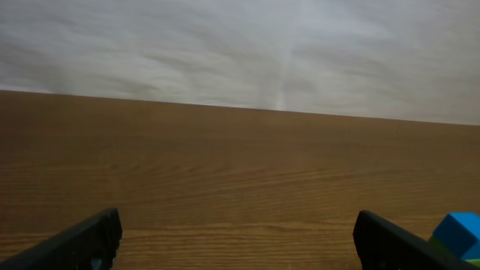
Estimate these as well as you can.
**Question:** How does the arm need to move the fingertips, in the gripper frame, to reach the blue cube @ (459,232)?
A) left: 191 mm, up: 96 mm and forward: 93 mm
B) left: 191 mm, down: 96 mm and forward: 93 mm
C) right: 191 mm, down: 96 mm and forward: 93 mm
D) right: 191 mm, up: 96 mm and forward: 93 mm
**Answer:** C)

